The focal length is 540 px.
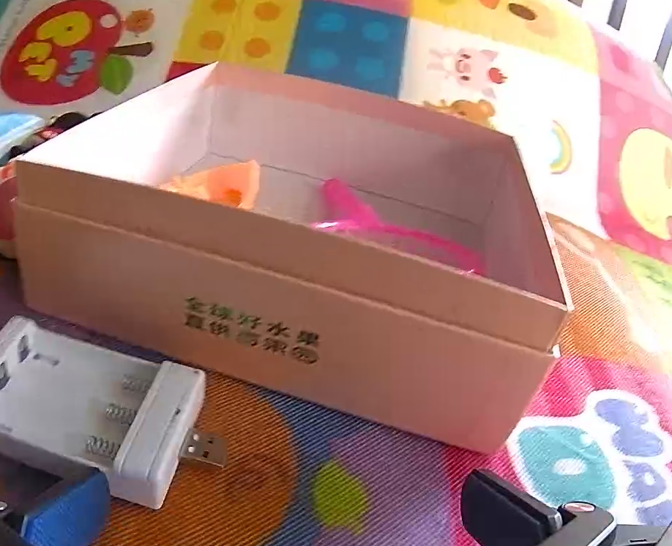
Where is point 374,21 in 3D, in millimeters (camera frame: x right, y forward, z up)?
(40, 479, 239)

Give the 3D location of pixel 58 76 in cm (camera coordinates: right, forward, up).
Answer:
(-23.9, 42.1, 18.3)

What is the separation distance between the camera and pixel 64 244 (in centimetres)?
18.2

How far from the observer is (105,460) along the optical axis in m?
0.141

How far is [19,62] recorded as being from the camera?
1.382 feet

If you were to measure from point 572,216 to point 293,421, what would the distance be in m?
0.368

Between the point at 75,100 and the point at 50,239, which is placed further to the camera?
the point at 75,100

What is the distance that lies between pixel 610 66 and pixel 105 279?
0.546 m

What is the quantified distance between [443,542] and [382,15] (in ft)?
1.522

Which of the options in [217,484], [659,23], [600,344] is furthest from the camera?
[659,23]

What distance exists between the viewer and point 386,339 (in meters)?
0.175

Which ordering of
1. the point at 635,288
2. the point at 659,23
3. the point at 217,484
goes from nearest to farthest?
1. the point at 217,484
2. the point at 635,288
3. the point at 659,23

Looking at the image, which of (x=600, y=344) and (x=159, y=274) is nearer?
(x=159, y=274)

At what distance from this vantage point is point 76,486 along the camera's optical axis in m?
0.100

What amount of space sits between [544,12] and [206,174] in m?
0.439

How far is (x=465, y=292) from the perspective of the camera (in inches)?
6.45

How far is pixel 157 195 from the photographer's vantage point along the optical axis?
167 millimetres

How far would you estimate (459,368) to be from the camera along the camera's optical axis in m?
0.176

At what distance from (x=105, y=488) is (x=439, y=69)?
0.461m

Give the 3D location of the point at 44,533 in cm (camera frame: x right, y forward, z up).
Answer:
(-5.5, 8.4, -4.8)

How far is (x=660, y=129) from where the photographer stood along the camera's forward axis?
19.82 inches

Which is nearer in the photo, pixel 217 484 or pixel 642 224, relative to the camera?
pixel 217 484

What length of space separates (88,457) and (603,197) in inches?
19.20
